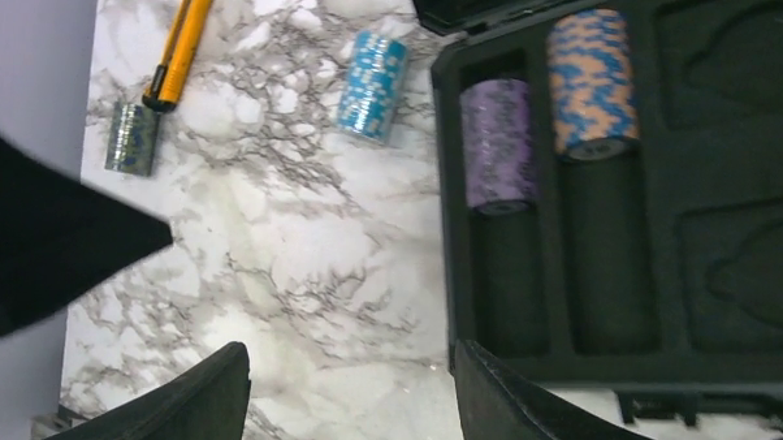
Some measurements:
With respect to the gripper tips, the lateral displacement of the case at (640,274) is 14.8 cm right.
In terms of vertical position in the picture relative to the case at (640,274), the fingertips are further down.
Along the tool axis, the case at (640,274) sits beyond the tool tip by 9.6 cm.
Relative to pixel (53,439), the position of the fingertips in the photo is higher.
